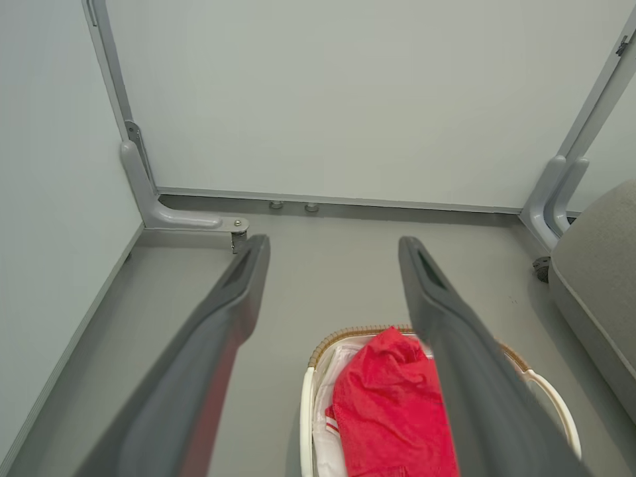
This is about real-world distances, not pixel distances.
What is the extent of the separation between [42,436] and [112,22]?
2.332ft

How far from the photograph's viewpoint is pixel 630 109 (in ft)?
2.327

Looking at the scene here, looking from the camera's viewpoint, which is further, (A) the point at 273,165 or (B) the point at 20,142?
(A) the point at 273,165

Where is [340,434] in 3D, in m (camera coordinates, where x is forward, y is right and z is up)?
(0.407, 0.030, -0.258)

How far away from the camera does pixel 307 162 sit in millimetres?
779

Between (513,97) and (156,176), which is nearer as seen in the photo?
(513,97)

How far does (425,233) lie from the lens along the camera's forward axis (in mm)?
885

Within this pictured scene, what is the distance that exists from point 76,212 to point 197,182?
340 millimetres

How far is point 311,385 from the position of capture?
1.227ft

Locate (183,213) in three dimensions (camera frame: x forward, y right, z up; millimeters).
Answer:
(720, -296, 56)

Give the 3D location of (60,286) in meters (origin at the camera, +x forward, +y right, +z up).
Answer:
(0.456, -0.370, -0.069)

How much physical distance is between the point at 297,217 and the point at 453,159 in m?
0.432

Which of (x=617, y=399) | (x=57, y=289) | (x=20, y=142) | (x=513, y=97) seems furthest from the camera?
(x=513, y=97)

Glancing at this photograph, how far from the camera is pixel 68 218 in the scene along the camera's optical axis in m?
0.471

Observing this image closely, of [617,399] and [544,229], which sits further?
[544,229]

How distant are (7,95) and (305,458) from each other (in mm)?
515

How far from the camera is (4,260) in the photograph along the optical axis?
0.360 metres

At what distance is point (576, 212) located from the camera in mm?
898

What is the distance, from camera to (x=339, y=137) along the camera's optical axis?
0.741 m

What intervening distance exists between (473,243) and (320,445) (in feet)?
2.265

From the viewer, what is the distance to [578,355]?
617 millimetres

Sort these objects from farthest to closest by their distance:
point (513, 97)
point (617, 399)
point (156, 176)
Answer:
point (156, 176) > point (513, 97) > point (617, 399)

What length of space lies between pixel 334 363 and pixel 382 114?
537 mm
